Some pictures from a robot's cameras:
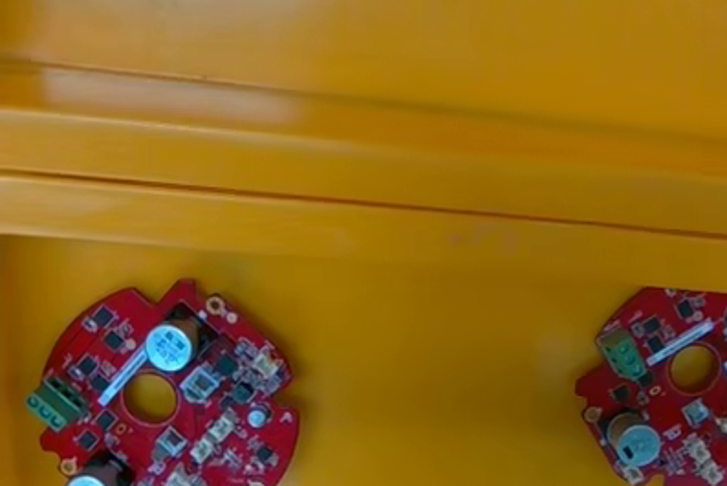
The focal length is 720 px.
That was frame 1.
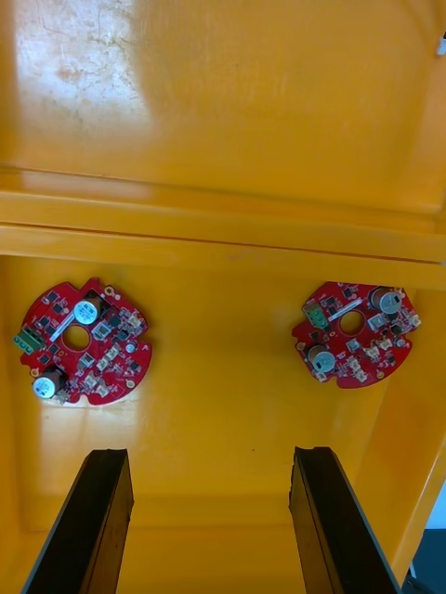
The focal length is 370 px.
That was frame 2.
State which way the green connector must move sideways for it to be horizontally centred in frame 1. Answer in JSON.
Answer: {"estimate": "right"}
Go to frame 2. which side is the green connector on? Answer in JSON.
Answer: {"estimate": "left"}
